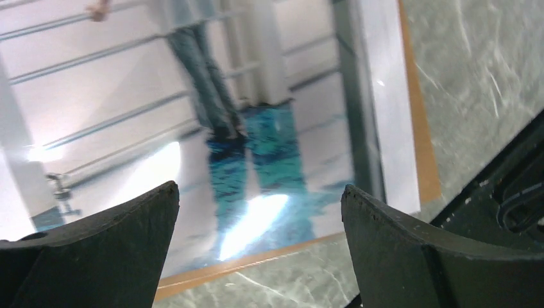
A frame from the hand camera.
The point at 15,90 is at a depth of 168mm.
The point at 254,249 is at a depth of 208mm.
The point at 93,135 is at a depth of 178mm.
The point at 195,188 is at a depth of 193mm.
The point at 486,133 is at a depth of 218mm.
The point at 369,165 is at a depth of 205mm.
